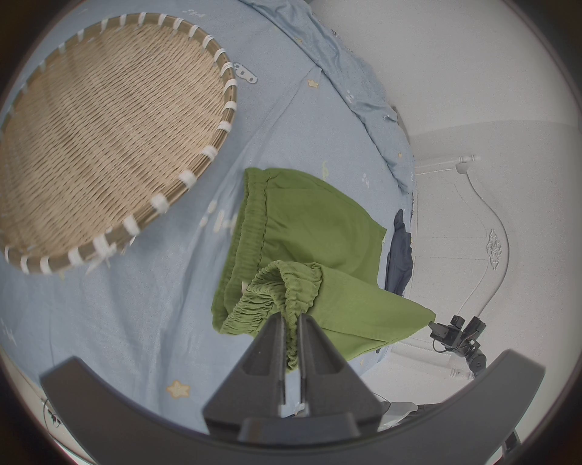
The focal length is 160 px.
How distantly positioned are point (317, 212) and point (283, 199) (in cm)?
7.2

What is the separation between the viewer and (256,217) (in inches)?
7.58

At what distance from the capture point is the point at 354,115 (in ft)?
1.40

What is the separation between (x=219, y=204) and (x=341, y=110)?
44.8cm

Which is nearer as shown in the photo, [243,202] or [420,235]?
[243,202]

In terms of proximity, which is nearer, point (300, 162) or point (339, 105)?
point (300, 162)

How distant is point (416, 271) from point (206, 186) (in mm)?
1135

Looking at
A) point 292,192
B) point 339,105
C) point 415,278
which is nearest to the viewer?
point 292,192

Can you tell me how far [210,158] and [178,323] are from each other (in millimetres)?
180

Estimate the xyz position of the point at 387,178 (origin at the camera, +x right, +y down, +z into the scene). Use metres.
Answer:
(0.422, -0.235, 0.597)

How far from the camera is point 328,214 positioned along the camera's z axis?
0.940 ft

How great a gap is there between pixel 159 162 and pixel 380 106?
28.78 inches

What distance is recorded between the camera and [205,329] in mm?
161

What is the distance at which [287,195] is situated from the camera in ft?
0.75

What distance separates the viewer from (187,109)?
13.0 centimetres

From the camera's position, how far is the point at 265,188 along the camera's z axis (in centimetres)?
20.4

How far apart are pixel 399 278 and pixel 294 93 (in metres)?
0.89

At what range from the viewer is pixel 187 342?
0.14 m

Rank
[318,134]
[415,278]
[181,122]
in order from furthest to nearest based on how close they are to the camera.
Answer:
1. [415,278]
2. [318,134]
3. [181,122]

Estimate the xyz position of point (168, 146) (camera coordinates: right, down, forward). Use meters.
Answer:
(-0.131, -0.093, 0.129)

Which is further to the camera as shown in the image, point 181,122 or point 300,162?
point 300,162

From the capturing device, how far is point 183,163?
0.13 metres

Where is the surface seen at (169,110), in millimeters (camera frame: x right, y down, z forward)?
(-137, -139, 121)
